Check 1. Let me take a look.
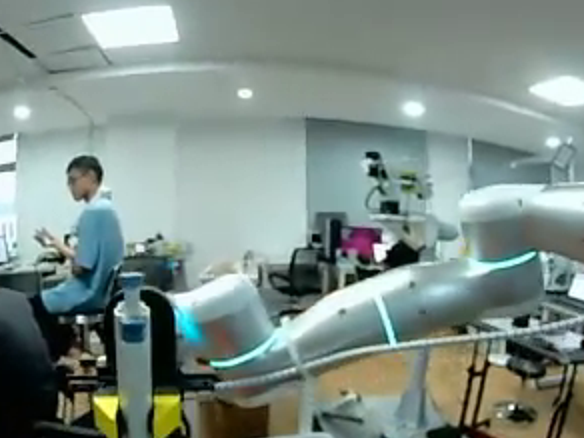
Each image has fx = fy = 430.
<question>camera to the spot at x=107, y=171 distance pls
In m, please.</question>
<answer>4.77 meters.</answer>
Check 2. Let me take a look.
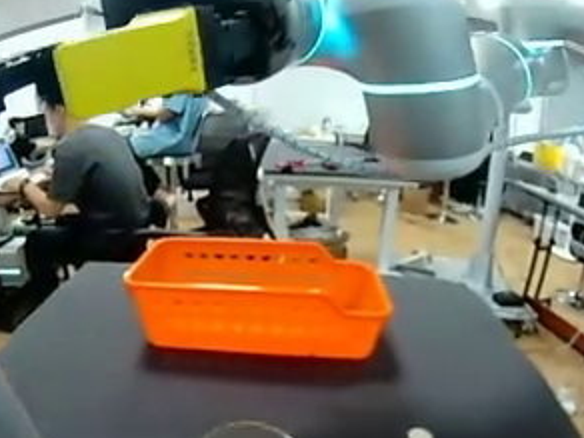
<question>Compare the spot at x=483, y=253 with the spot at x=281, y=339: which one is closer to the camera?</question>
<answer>The spot at x=281, y=339.</answer>
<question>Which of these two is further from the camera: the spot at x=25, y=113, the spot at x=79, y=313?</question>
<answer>The spot at x=25, y=113.</answer>
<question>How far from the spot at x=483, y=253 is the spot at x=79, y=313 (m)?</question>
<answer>2.31 meters.</answer>
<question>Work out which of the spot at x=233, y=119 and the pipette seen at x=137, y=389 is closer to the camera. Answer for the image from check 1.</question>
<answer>The pipette seen at x=137, y=389.</answer>
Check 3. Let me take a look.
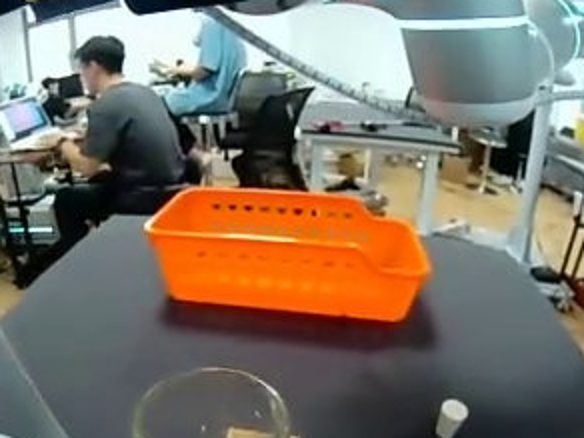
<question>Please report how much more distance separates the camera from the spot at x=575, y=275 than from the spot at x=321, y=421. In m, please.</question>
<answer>1.94 meters.</answer>
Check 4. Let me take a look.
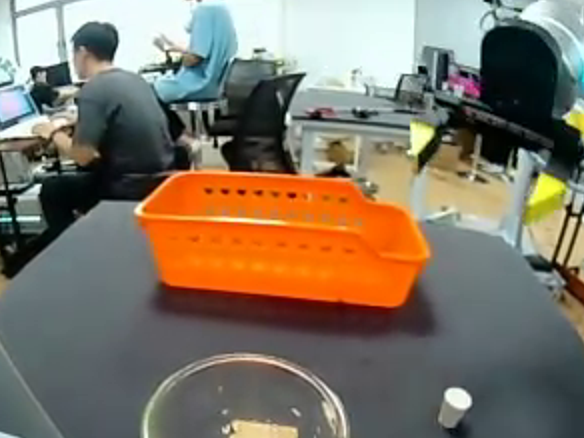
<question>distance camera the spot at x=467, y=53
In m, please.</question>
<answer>4.87 meters.</answer>
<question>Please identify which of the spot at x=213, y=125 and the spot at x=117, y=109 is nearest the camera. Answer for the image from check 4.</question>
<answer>The spot at x=117, y=109.</answer>
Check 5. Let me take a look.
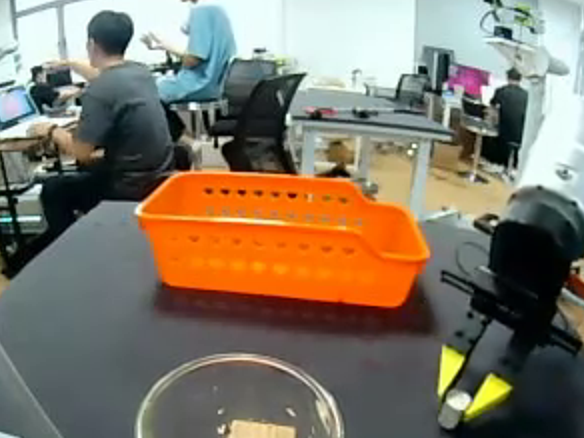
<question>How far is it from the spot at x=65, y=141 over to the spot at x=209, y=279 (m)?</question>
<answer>1.42 meters.</answer>
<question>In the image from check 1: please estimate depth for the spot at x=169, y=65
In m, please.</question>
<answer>3.43 meters.</answer>
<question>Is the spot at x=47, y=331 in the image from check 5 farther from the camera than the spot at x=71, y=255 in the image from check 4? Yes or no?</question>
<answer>No.</answer>
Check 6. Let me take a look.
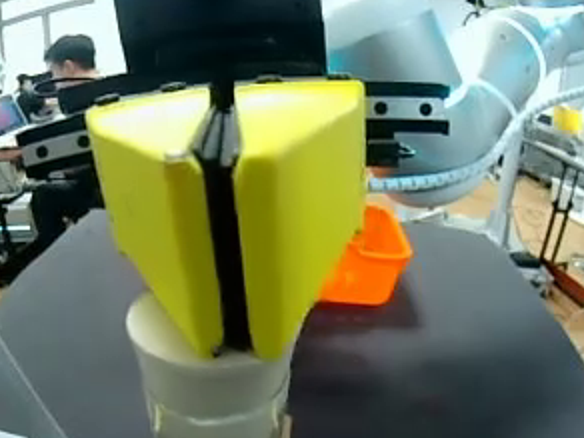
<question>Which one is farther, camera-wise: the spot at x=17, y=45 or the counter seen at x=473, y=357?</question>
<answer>The spot at x=17, y=45.</answer>
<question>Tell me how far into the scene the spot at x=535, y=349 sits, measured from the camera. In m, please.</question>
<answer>0.40 meters.</answer>
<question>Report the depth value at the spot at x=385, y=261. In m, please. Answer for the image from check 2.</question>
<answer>2.04 meters.</answer>
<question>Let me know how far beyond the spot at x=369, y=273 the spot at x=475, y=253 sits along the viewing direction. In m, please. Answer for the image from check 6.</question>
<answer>0.19 meters.</answer>
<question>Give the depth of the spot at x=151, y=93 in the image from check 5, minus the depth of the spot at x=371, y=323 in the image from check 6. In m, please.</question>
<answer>1.20 meters.</answer>
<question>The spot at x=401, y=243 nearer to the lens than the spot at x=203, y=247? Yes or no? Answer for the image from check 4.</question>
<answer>No.</answer>
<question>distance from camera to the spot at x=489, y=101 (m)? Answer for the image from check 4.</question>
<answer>0.33 meters.</answer>
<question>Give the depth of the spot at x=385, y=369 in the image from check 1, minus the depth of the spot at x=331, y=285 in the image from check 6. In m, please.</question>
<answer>3.03 meters.</answer>
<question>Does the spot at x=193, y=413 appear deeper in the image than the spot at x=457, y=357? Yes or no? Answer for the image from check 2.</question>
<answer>No.</answer>
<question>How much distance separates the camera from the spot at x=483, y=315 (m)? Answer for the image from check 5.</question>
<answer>0.32 meters.</answer>
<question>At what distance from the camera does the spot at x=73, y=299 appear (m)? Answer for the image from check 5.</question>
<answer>0.41 meters.</answer>
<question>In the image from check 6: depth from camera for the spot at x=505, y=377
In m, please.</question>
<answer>0.35 meters.</answer>
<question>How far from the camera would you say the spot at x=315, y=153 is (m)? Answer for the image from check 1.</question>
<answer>5.45 meters.</answer>
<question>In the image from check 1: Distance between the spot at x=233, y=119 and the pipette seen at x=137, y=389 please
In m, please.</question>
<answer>5.15 meters.</answer>
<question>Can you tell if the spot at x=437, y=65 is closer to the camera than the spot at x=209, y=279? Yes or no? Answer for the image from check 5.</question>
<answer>No.</answer>
